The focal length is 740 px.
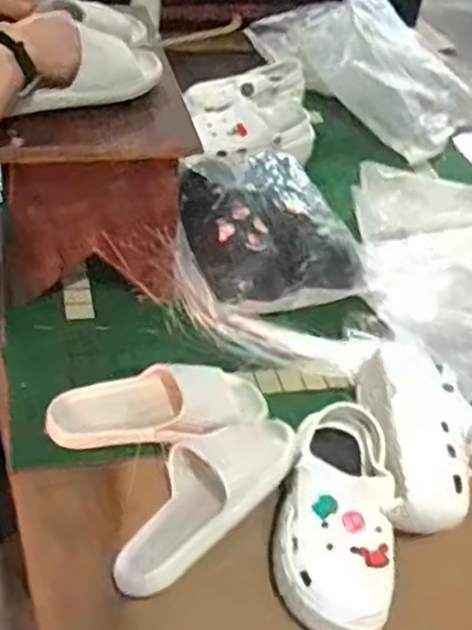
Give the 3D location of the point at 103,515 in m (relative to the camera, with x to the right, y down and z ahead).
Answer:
(-0.145, 0.218, 0.787)

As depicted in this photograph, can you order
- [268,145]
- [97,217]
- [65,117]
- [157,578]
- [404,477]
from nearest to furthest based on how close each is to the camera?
[157,578], [404,477], [65,117], [97,217], [268,145]

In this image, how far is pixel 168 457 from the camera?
83.8 centimetres

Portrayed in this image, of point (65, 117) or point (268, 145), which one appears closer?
point (65, 117)

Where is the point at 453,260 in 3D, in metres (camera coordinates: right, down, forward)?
(0.320, -0.079, 1.170)

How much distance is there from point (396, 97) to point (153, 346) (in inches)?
27.97

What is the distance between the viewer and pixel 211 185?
3.420 ft

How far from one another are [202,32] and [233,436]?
106.7 centimetres

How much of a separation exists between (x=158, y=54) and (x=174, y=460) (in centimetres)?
52.8

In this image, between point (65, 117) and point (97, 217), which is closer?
point (65, 117)

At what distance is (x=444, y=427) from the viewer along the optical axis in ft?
2.76

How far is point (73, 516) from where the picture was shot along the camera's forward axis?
78.4cm

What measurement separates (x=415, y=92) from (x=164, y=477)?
905 mm

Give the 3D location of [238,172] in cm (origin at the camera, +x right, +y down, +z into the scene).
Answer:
(0.0, -20.1, 107.0)

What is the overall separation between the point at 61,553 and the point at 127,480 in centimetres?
11.2

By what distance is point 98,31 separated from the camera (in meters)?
0.93

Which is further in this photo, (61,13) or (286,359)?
(286,359)

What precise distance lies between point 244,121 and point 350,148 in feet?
0.86

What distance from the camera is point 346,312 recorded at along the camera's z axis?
1.05 metres

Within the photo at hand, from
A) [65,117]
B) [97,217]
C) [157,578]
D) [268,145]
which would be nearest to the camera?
[157,578]

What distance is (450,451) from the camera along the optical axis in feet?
2.67

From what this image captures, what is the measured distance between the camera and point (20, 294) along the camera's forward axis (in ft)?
3.21

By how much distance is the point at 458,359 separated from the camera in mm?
1018
